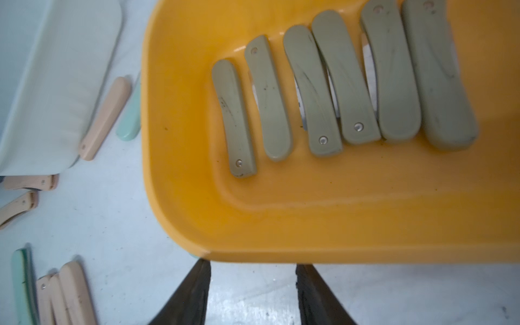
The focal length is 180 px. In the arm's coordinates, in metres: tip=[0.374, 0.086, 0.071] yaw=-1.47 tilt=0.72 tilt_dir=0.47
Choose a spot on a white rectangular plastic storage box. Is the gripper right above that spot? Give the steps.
White rectangular plastic storage box: at (58, 36)
Where the gripper would land: (273, 245)
Gap right in the picture ≈ -0.191 m
Gap up in the picture ≈ 0.171 m
Picture right, in the arm's axes = (cos(yaw), sin(yaw)) = (cos(-1.47), sin(-1.47)) = (0.101, -0.995)
Picture up, in the arm's axes = (-sin(yaw), cos(yaw)) = (0.995, 0.101)
Move = gap right × picture right + gap up × picture up = -0.191 × (0.101, -0.995) + 0.171 × (0.995, 0.101) = (0.151, 0.207) m
New position = tip + move = (0.374, 0.086) + (0.151, 0.207) = (0.525, 0.293) m
Length of the move = √(0.151² + 0.207²) = 0.256 m
Lined up (within 0.02 m)? 0.256 ≥ 0.02, so no
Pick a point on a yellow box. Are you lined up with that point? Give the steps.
Yellow box: at (407, 202)
Where the gripper would land: (273, 245)
Gap right in the picture ≈ 0.090 m
Gap up in the picture ≈ 0.031 m
Picture right, in the arm's axes = (cos(yaw), sin(yaw)) = (cos(-1.47), sin(-1.47)) = (0.101, -0.995)
Picture up, in the arm's axes = (-sin(yaw), cos(yaw)) = (0.995, 0.101)
Move = gap right × picture right + gap up × picture up = 0.090 × (0.101, -0.995) + 0.031 × (0.995, 0.101) = (0.040, -0.086) m
New position = tip + move = (0.374, 0.086) + (0.040, -0.086) = (0.414, 0.000) m
Length of the move = √(0.040² + (-0.086)²) = 0.095 m
Lined up (within 0.02 m)? 0.095 ≥ 0.02, so no
